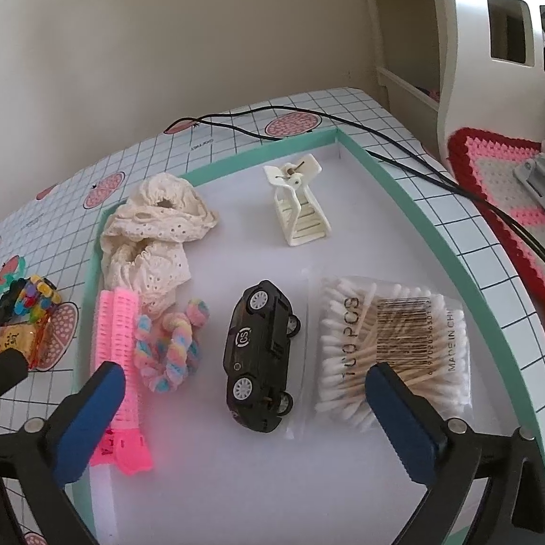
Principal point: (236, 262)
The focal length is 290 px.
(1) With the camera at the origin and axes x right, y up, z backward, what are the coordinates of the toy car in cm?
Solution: (1.0, -2.0, -13.2)
